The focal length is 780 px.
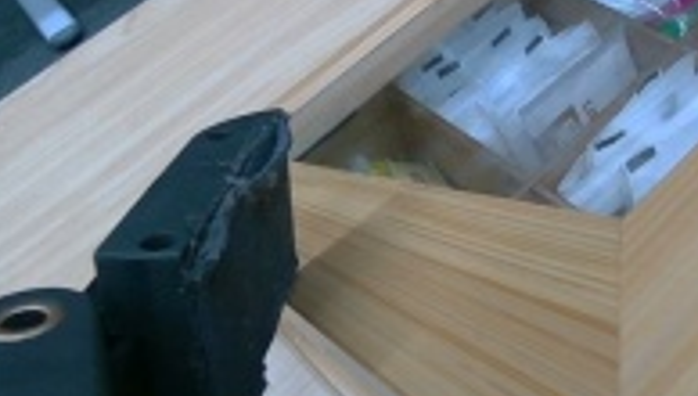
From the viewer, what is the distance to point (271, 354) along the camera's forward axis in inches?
11.93

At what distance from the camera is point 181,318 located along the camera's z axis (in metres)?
0.081

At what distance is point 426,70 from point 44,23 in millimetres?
1653

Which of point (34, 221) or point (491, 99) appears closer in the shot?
point (491, 99)

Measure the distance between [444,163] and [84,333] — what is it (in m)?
0.186

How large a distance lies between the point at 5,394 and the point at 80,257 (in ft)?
1.030

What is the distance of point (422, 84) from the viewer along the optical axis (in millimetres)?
268

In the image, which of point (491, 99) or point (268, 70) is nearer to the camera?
point (491, 99)

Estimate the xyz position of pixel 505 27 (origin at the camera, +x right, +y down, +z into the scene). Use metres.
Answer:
(0.056, -0.061, 0.274)

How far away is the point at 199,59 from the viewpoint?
433 millimetres

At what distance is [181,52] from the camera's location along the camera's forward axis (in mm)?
442

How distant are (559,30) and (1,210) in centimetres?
28.6

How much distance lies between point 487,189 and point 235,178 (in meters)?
0.154

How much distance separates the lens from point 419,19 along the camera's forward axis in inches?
10.82

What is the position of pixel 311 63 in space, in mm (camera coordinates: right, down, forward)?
(-18, -68, 402)

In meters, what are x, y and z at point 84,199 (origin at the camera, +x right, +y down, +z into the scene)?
(-0.124, 0.001, 0.392)

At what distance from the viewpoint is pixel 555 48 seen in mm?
260

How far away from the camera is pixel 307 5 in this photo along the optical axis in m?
0.434

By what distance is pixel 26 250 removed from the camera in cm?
38.3

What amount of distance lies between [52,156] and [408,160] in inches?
9.01
